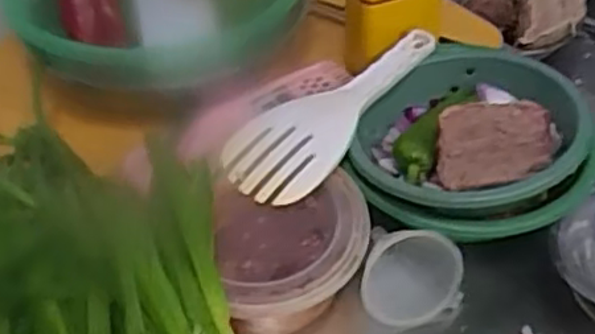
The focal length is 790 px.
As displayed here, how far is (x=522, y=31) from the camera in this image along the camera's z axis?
1054 millimetres

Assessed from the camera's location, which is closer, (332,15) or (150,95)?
(150,95)

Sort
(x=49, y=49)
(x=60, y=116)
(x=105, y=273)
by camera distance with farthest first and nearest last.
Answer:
1. (x=60, y=116)
2. (x=49, y=49)
3. (x=105, y=273)

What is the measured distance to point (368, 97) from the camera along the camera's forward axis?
2.371 ft

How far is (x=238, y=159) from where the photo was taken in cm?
67.1

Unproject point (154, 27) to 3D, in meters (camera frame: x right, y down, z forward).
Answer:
(-0.142, -0.140, 0.788)

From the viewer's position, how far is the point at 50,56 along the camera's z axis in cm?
72.4

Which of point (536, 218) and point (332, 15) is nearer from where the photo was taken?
point (536, 218)

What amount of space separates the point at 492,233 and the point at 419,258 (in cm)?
6.5

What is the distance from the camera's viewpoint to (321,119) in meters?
0.69

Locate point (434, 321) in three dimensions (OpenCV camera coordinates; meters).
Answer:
(0.115, 0.129, 0.670)

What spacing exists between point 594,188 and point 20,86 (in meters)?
0.58

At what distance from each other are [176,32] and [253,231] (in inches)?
9.49

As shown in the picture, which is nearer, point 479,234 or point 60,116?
point 479,234

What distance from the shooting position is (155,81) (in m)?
0.72

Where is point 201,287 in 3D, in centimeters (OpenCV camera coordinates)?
(-6.8, 8.5, 57.3)

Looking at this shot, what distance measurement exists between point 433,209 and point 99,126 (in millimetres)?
352

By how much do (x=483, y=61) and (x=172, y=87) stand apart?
295 millimetres

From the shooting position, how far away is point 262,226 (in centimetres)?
66.2

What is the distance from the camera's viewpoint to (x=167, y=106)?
75.4 centimetres

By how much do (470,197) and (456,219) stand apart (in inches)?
1.22

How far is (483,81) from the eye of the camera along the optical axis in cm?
75.0

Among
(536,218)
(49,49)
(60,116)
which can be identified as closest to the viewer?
(536,218)
